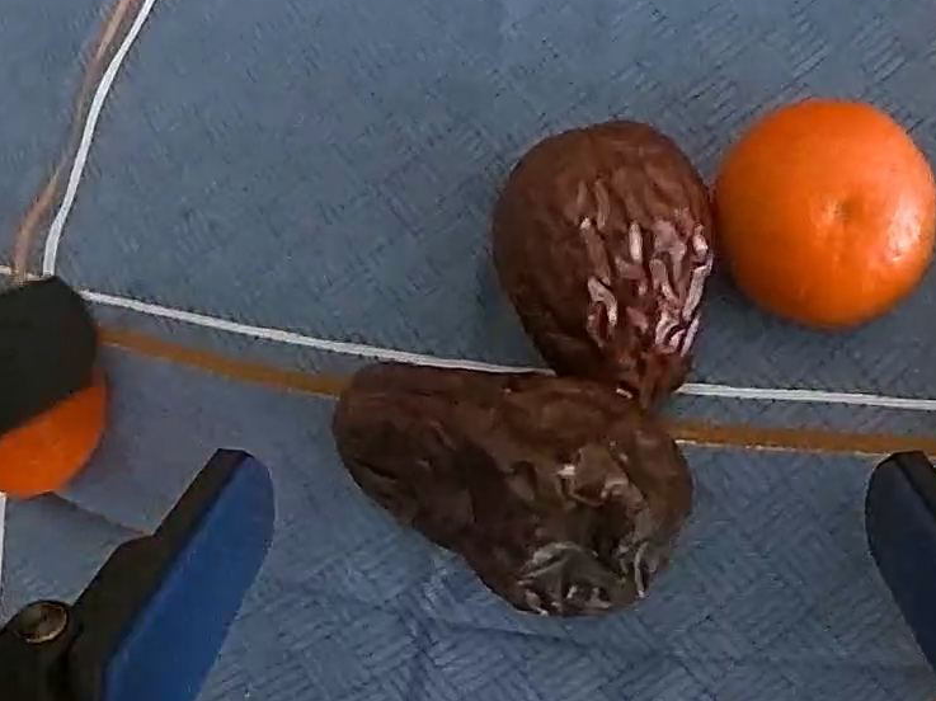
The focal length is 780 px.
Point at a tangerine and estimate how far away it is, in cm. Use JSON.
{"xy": [824, 200], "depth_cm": 10.7}
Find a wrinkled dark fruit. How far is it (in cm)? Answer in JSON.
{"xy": [550, 480], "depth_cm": 9.3}
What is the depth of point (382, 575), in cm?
12.2
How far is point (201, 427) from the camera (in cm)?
13.3
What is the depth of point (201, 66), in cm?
15.9
